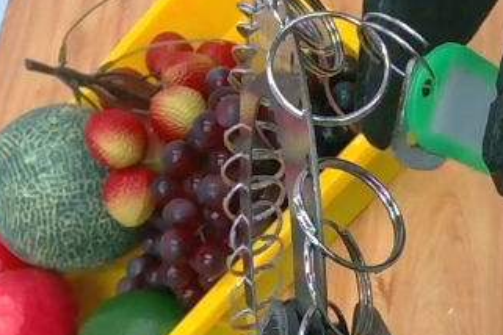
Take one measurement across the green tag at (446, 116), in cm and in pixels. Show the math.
Actual span ≈ 2.2 cm
Edge pixels: (442, 155), (456, 44)
Apparent span = √((456 - 442)² + (155 - 44)²) = 112 px
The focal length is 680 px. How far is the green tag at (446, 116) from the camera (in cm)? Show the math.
Distance = focal length × actual span / apparent span = 680 × 2.2 / 112 = 13.4 cm
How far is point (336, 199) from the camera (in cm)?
40.9
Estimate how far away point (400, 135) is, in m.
0.145
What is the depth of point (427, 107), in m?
0.134
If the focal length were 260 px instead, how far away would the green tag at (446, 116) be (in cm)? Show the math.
Distance = focal length × actual span / apparent span = 260 × 2.2 / 112 = 5.1 cm
